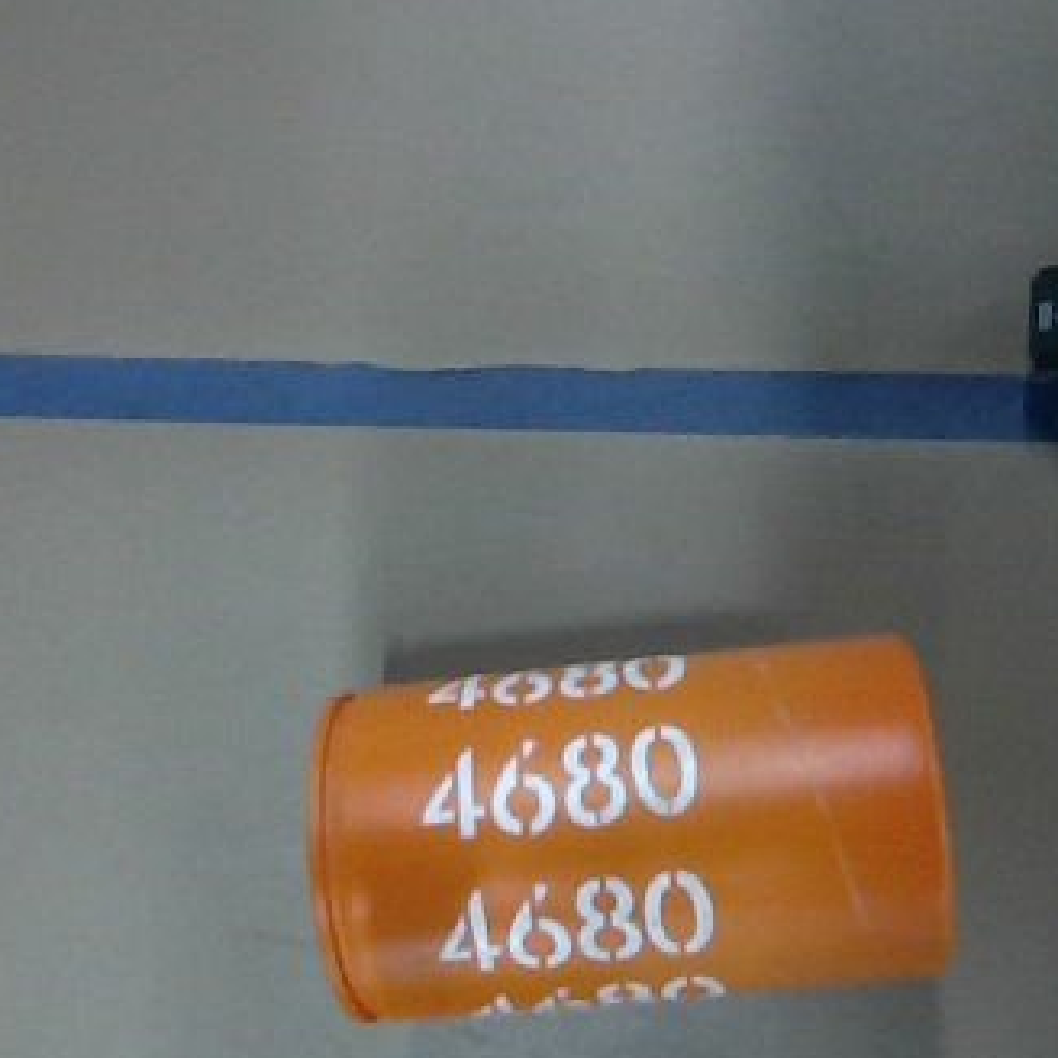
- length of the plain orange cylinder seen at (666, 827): 3 inches
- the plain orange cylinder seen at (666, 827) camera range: 7 inches
